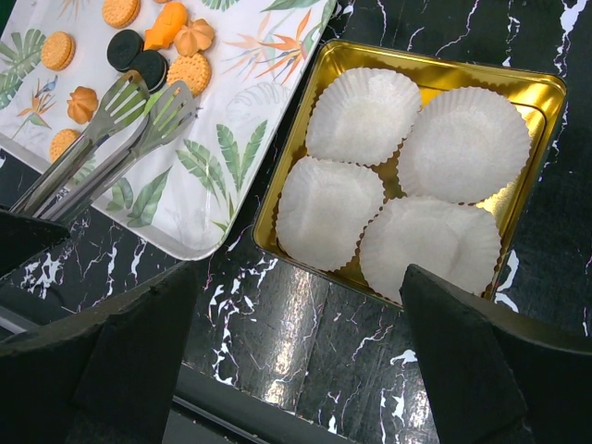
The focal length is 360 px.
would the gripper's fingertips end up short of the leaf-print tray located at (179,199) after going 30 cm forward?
No.
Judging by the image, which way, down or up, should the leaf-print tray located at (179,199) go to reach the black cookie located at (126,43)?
Up.
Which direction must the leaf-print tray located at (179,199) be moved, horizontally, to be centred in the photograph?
Right.
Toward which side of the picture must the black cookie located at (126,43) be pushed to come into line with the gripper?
Right.
